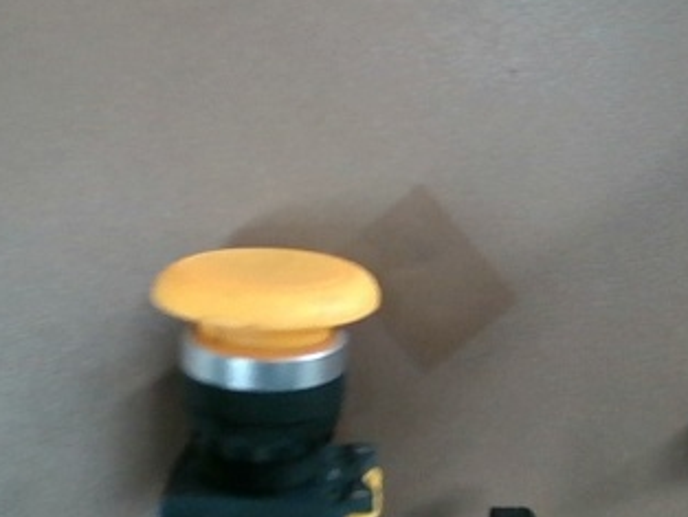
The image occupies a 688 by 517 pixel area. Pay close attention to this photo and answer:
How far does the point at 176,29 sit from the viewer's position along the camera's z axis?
0.160 m

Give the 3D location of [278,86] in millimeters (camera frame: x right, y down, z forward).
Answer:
(-13, -33, 161)

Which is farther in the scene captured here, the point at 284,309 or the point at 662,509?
the point at 662,509

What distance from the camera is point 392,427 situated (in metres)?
0.170

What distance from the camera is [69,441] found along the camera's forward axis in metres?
0.173

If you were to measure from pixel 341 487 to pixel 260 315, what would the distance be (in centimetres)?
3.6

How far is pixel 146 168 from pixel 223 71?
24mm

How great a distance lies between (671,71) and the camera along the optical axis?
0.158m

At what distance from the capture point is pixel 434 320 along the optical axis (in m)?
0.167

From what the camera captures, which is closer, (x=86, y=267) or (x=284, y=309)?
(x=284, y=309)

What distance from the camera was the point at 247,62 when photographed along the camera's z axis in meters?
0.161

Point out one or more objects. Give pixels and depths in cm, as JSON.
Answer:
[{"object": "orange button", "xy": [260, 474], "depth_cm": 14.8}]

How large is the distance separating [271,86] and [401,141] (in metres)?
0.027

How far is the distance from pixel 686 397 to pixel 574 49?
0.069 metres

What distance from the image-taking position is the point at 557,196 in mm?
162

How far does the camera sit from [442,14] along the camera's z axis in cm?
15.8

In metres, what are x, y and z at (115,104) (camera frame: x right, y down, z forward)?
(-0.045, -0.030, 0.163)
